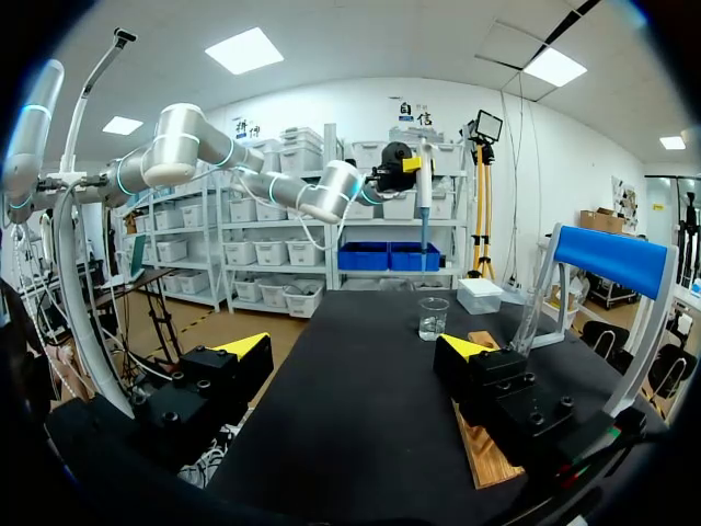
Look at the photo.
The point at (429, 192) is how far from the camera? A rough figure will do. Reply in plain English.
The estimated depth of the point at (429, 192) from the camera is 0.4 m.
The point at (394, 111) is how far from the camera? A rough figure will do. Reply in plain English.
The estimated depth of the point at (394, 111) from the camera is 2.1 m.
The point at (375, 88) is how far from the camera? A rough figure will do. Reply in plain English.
The estimated depth of the point at (375, 88) from the camera is 2.1 m.
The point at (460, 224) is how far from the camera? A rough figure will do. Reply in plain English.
The estimated depth of the point at (460, 224) from the camera is 1.8 m.
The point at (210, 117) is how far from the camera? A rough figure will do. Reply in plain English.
The estimated depth of the point at (210, 117) from the camera is 2.3 m.
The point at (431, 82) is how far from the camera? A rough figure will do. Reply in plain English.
The estimated depth of the point at (431, 82) from the camera is 2.0 m.
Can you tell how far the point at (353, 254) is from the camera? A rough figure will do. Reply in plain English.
The depth of the point at (353, 254) is 1.9 m.
